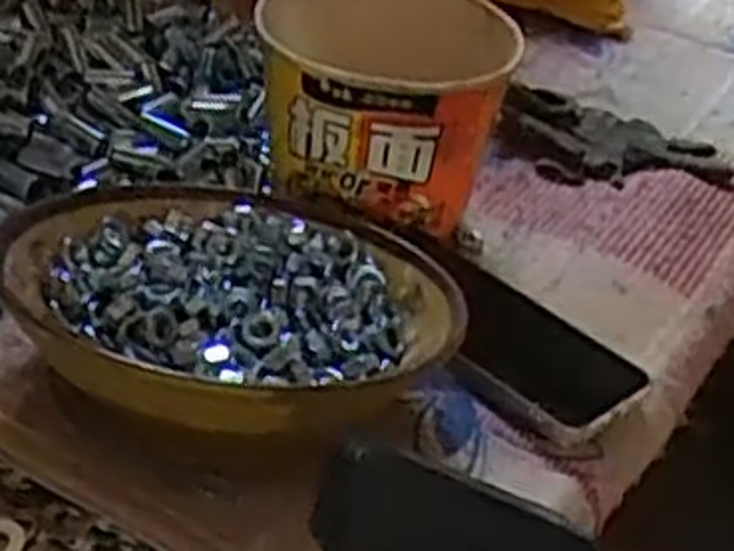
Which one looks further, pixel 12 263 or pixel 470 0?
pixel 470 0

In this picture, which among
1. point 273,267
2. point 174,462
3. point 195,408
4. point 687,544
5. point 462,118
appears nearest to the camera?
point 195,408

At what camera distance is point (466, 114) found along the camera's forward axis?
1.999 feet

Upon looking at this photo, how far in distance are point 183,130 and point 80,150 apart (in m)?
0.08

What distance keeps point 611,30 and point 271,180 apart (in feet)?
1.38

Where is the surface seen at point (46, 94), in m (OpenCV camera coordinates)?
(-0.179, -0.101, 0.683)

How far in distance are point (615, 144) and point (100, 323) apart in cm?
41.3

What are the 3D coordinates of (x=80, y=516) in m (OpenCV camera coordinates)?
(-0.111, 0.093, 0.474)

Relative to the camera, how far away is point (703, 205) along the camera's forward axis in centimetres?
77.1

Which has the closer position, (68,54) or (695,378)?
(695,378)

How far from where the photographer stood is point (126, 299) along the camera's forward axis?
0.51m

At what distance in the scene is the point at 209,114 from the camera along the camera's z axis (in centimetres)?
75.4

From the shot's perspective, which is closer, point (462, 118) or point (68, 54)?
point (462, 118)

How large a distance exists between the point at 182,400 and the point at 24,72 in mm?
331

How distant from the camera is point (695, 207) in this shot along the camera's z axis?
0.77 metres

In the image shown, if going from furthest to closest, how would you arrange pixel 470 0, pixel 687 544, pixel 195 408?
pixel 687 544 > pixel 470 0 > pixel 195 408

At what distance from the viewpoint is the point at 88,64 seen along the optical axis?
29.71 inches

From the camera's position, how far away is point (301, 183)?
65.1cm

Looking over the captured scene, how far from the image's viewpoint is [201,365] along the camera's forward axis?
49.0cm

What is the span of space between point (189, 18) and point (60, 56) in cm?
11.7

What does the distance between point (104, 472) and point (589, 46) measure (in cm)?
62.0

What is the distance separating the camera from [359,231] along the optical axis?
57.5cm

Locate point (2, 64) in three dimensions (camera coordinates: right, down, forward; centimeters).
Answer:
(-20.5, -11.9, 68.7)
